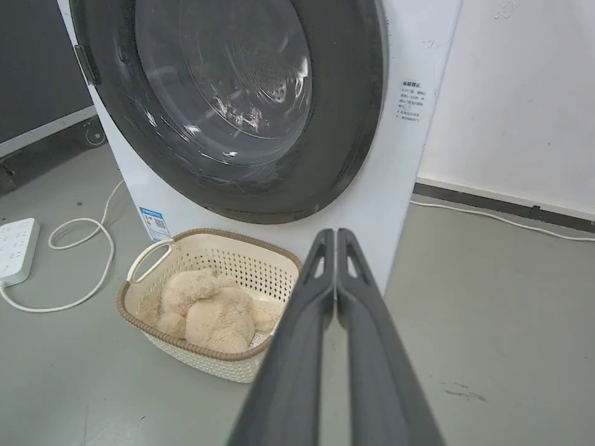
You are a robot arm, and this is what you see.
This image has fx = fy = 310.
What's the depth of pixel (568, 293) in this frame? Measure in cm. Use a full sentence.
The distance from the camera to pixel (568, 293) is 69.1 centimetres.

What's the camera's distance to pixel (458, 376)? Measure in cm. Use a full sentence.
Looking through the camera, pixel (458, 376) is about 56.6 centimetres away.

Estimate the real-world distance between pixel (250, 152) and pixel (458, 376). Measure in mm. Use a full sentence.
The estimated distance from pixel (458, 376) to pixel (250, 152) is 585 millimetres.

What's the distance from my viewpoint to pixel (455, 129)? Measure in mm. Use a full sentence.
Relative to the camera, pixel (455, 129) sits at a depth of 851 millimetres.

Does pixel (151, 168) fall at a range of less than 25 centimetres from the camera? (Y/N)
N

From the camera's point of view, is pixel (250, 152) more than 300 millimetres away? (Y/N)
Y

